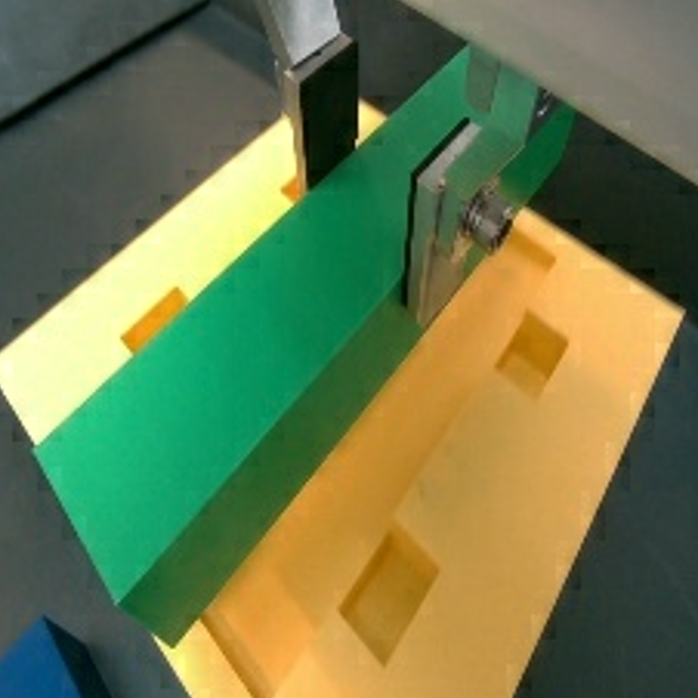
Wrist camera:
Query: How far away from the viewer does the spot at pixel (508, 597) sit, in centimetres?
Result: 16.8 centimetres
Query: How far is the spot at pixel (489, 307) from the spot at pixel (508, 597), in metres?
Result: 0.111 metres
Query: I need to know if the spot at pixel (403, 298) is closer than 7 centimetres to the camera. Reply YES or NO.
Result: NO
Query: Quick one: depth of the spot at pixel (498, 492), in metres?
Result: 0.186 metres
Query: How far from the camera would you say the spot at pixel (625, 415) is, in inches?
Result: 7.9 inches
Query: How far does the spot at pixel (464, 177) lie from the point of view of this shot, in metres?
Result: 0.106 metres
